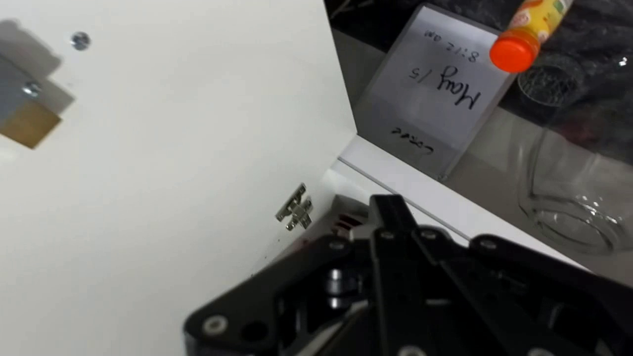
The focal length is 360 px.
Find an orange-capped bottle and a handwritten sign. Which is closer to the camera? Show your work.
Orange-capped bottle: pixel (529, 32), depth ≈ 58.4 cm
Handwritten sign: pixel (440, 88), depth ≈ 83.3 cm
Comparison: 58.4 < 83.3
Closer: orange-capped bottle
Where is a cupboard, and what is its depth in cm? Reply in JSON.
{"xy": [426, 192], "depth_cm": 50.1}
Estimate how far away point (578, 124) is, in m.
0.72
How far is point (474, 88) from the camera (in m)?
0.80
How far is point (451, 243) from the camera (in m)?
0.12
